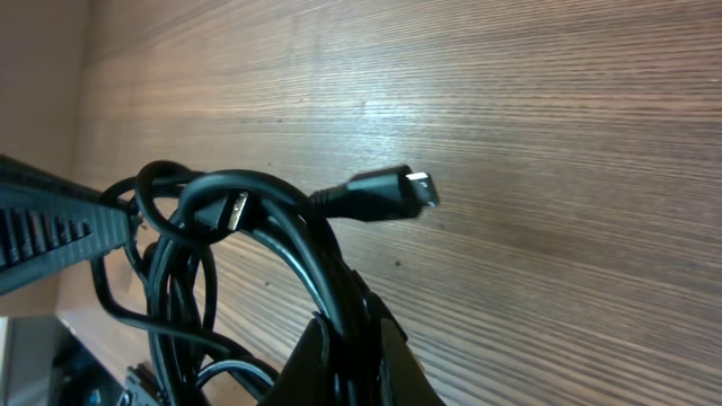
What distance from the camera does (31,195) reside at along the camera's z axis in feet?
0.491

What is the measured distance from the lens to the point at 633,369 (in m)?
0.190

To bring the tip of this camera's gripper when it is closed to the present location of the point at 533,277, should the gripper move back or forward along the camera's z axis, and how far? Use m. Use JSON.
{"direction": "forward", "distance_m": 0.126}

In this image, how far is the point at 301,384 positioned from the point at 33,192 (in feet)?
0.515

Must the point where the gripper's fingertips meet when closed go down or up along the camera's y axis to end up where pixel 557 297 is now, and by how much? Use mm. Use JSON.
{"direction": "down", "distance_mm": 21}

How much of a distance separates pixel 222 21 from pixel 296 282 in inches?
12.54

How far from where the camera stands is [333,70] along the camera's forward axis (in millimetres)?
323

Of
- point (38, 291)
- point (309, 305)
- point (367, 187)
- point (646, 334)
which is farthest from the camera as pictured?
point (38, 291)

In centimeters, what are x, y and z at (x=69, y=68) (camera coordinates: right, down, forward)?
(-57.5, -26.8, 72.3)

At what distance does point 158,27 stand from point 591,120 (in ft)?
1.868

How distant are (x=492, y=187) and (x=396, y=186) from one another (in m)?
0.156

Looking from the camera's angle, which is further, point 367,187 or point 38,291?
point 38,291

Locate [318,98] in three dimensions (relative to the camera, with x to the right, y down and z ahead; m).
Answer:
(-0.035, -0.094, 0.331)

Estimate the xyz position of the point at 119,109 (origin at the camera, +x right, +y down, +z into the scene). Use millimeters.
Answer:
(-391, -151, 595)

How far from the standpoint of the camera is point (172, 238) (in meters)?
0.131

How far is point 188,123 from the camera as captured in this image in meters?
0.463

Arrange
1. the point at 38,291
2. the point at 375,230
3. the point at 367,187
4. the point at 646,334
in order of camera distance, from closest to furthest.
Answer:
the point at 367,187, the point at 646,334, the point at 375,230, the point at 38,291

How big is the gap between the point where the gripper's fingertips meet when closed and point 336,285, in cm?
1.6

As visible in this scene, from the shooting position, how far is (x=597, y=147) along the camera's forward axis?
203mm

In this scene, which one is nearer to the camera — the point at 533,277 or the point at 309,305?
the point at 533,277

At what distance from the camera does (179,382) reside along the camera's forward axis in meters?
0.145

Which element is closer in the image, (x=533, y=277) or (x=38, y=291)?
(x=533, y=277)

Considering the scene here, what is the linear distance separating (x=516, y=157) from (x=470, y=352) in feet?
0.427

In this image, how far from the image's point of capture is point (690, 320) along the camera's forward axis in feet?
0.583

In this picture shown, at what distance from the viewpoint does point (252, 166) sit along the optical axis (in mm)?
383

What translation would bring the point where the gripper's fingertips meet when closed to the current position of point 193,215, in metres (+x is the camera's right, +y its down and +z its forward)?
(-0.053, -0.030, 0.024)

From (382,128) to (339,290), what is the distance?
216 millimetres
